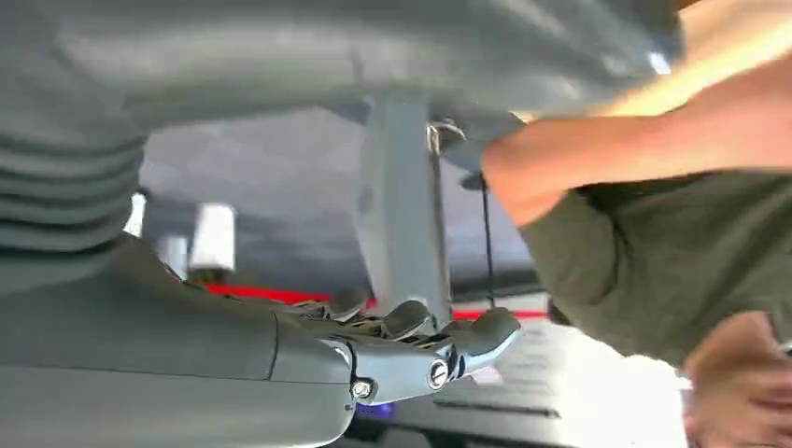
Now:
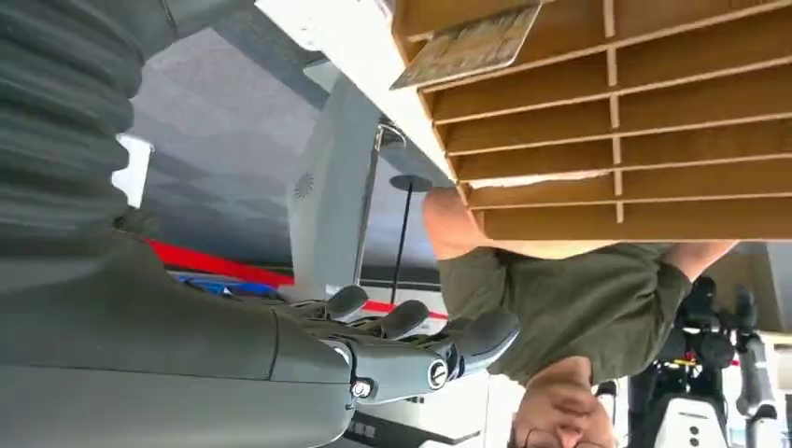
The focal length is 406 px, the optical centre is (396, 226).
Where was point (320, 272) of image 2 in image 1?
[400, 290]
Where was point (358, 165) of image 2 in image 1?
[416, 166]
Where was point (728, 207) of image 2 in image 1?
out of view
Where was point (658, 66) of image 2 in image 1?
out of view
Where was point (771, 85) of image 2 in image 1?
out of view
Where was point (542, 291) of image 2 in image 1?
[667, 234]
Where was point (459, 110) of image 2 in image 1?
out of view
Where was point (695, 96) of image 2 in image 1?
out of view
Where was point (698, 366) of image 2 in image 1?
out of view
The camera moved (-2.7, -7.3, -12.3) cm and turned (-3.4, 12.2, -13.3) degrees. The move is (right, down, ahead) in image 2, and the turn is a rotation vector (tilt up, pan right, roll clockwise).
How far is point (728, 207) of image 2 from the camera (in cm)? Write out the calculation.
Same point in image 1: out of view, so can't triangulate
Depth by eye ≈ 23.7 cm
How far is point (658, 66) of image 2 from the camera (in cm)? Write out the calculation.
Same point in image 1: out of view, so can't triangulate
Depth by eye ≈ 18.7 cm
